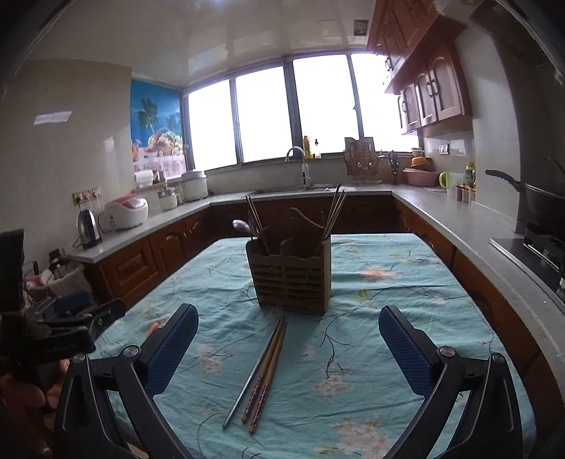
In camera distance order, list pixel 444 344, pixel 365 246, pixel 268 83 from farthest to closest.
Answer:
pixel 268 83 > pixel 365 246 > pixel 444 344

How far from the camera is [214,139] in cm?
204.1

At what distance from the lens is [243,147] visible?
6.592 ft

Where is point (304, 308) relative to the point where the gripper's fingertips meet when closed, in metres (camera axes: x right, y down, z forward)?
(0.031, 0.085, 0.256)

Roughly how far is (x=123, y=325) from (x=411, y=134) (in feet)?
7.263

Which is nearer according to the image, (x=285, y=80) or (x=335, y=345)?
(x=335, y=345)

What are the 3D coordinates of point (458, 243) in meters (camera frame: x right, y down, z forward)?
(0.470, 0.005, 0.461)

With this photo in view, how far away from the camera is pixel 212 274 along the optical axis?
54.0 cm

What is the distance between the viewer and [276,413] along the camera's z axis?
0.639 feet

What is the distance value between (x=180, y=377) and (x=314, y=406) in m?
0.192

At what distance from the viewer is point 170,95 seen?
1706mm

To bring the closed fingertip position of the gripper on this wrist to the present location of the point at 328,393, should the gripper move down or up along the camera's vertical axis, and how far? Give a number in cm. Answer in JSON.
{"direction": "down", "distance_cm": 14.7}

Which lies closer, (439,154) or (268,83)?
(439,154)

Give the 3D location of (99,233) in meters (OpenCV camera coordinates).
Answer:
(-1.080, -0.049, 0.907)

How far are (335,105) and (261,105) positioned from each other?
70.8 cm

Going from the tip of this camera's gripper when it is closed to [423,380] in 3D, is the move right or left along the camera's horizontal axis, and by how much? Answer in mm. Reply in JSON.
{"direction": "right", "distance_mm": 50}

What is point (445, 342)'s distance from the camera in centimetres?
23.3

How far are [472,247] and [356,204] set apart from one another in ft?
3.244

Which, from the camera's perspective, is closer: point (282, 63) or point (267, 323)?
point (267, 323)

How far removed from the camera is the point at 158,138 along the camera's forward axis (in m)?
1.669

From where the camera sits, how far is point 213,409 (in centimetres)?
19.9

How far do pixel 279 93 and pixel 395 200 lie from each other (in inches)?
58.42

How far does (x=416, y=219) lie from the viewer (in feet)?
2.787

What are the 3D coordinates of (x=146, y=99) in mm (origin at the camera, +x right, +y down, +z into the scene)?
(-1324, -1343, 1399)

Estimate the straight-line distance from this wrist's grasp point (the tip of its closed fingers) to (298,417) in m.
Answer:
0.172

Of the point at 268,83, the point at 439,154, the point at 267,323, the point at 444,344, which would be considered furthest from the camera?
the point at 268,83

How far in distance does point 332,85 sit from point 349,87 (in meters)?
0.163
